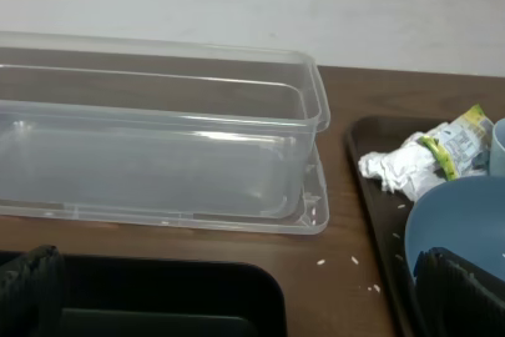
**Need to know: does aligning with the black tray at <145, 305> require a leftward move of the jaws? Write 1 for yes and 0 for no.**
1

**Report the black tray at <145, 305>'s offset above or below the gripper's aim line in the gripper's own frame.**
down: 14.0 centimeters

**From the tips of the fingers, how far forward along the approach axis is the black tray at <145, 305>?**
10.8 centimeters

